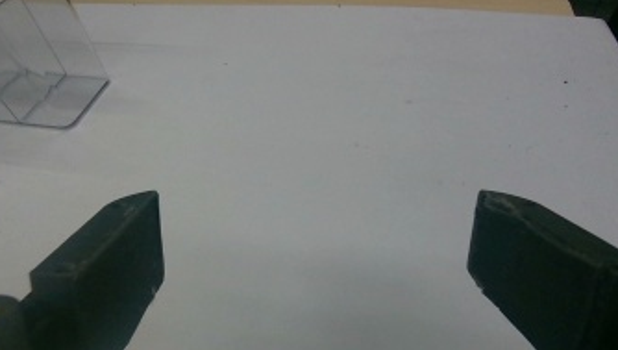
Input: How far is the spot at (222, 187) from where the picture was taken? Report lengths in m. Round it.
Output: 0.23 m
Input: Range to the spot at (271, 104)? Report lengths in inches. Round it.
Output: 11 in
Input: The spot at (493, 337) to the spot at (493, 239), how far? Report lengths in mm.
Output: 100 mm
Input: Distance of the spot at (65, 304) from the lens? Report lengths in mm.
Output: 59 mm
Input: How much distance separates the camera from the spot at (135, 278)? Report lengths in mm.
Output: 78 mm
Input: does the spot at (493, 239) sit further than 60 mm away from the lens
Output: Yes
